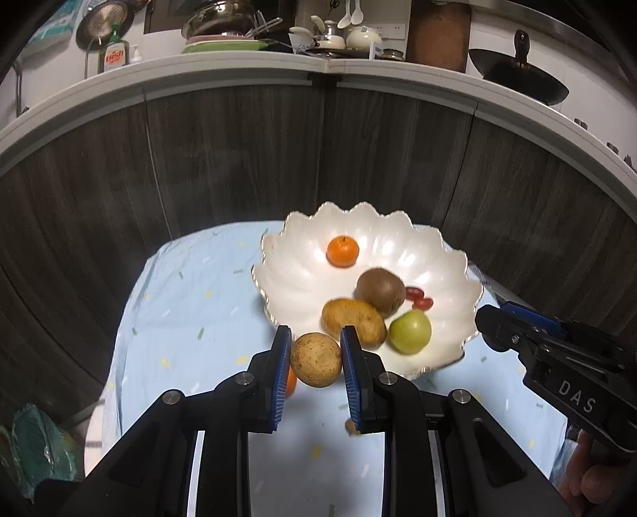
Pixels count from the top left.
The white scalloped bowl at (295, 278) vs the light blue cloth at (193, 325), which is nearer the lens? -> the light blue cloth
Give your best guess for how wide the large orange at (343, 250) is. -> 4.5 cm
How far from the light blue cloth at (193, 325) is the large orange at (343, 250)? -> 22.4 cm
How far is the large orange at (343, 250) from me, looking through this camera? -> 34.1 cm
